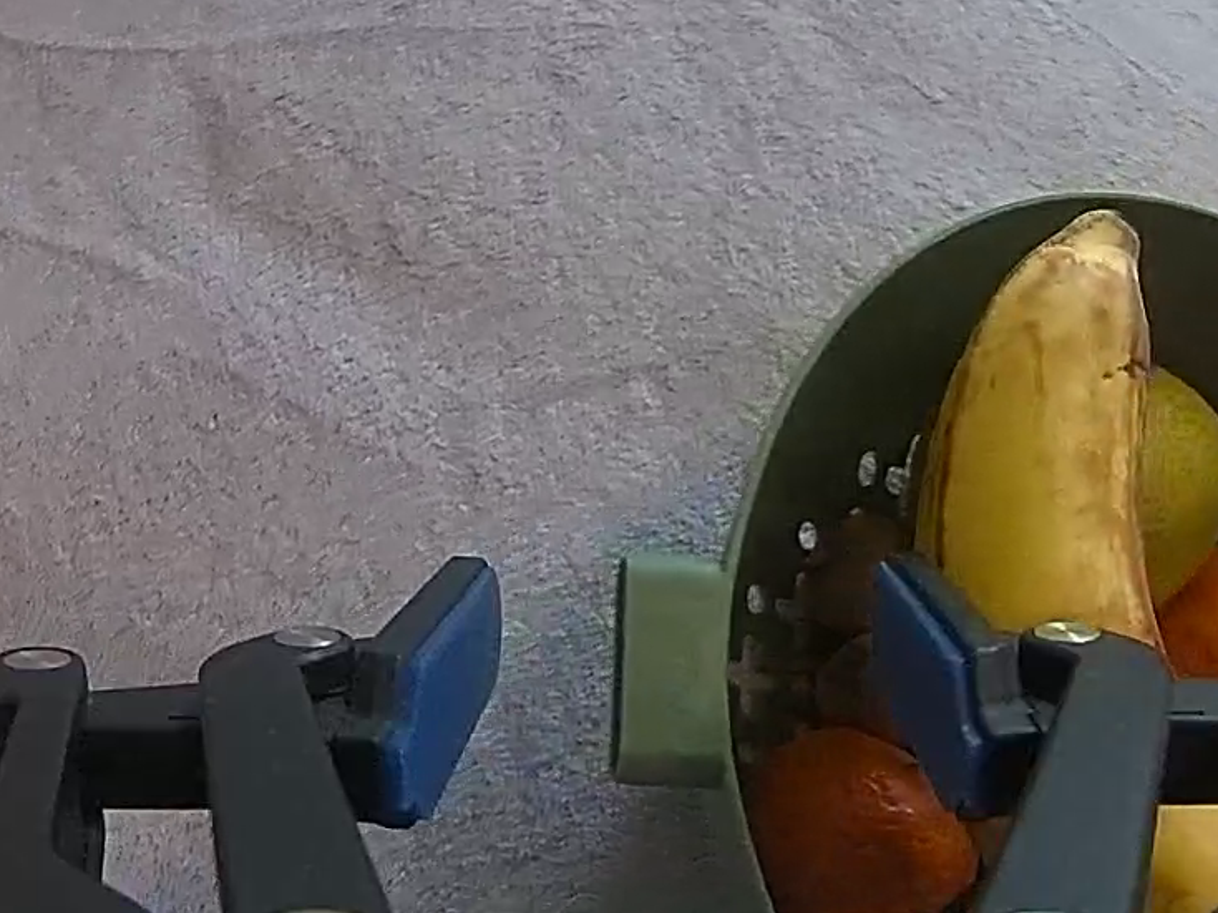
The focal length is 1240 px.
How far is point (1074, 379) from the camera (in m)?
0.19
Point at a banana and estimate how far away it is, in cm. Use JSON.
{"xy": [1031, 450], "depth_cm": 18.1}
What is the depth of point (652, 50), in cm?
33.2
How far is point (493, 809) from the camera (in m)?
0.23
